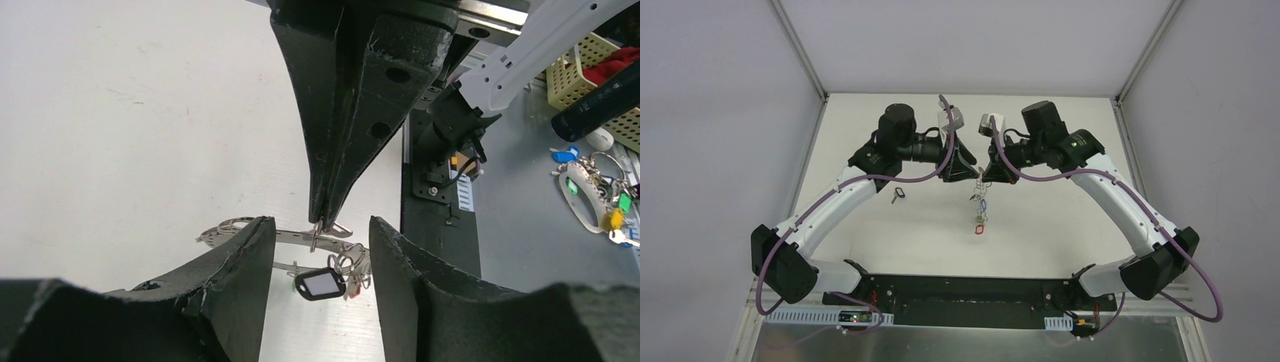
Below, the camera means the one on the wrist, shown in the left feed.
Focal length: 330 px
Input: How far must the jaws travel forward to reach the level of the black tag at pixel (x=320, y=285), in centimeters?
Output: 1.2
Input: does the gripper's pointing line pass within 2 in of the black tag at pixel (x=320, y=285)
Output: No.
